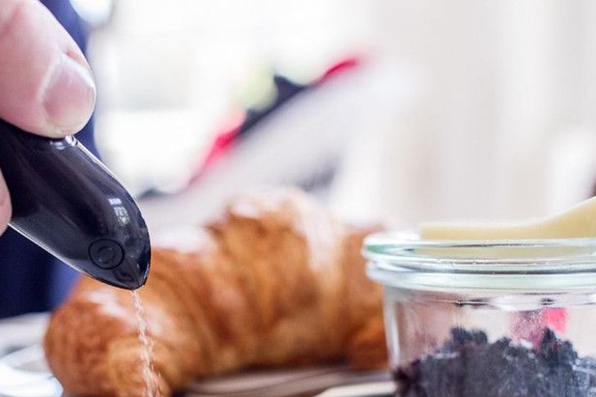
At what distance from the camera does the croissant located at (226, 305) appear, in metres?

0.494 m

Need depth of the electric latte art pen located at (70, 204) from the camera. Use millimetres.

319 mm

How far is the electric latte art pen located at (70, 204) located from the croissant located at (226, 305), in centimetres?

18.3 cm

